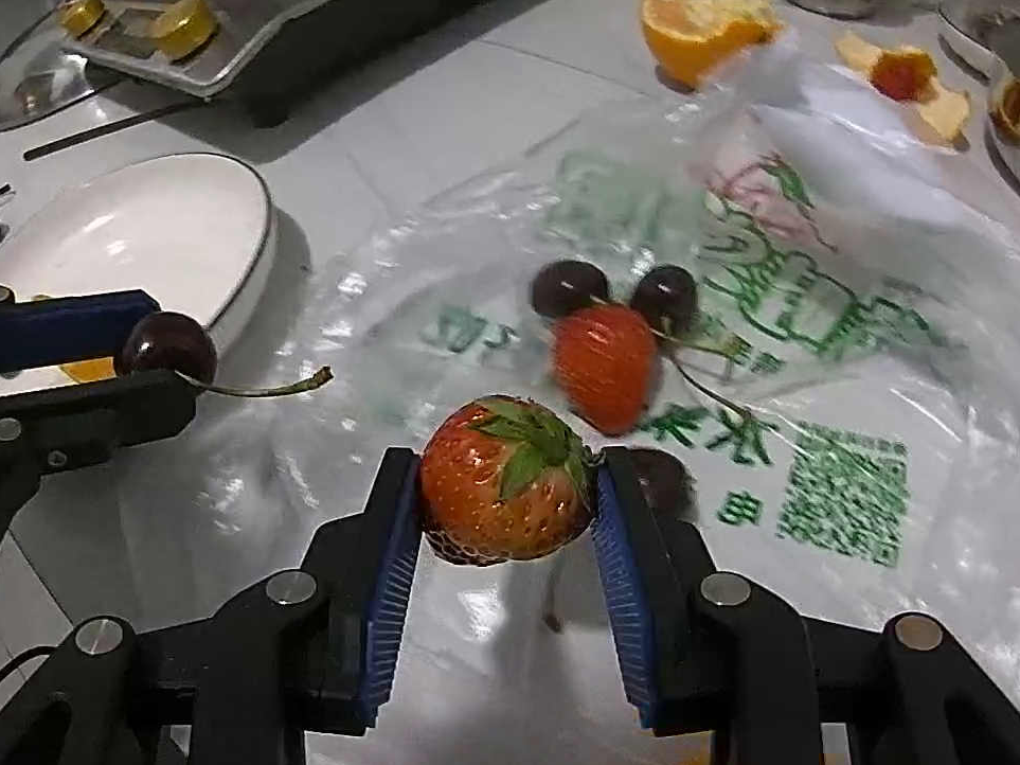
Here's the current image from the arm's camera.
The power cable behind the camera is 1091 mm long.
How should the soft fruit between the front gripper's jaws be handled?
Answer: Hold it with a light squeeze so it doesn't get bruised or crushed.
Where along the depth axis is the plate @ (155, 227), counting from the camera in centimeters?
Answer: 30.7
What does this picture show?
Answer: Robot grippers are handling fruit over a tiled surface, with a clear plastic bag, a white dish and pieces of orange around them.
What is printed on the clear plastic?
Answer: Green writing and a square code
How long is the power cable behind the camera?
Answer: The power cable is 1091 mm long.
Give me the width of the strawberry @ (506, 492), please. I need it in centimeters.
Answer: 3.0
